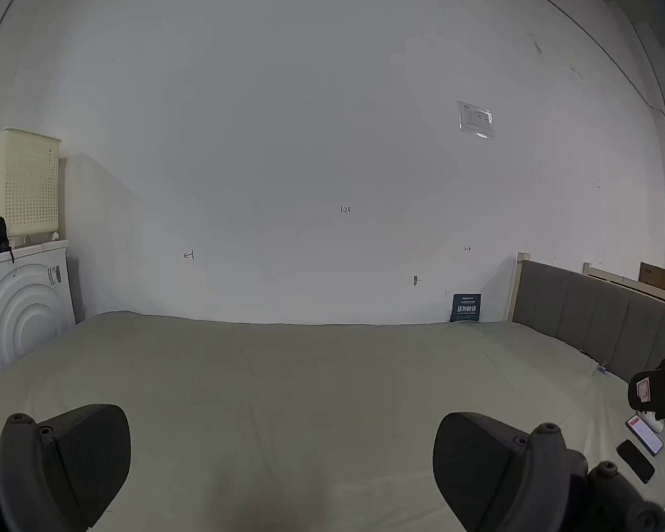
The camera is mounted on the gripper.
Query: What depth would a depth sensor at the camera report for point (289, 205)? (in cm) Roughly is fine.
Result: around 105 cm
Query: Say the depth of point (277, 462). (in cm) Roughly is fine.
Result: around 37 cm
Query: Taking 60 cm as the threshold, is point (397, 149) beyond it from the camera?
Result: yes
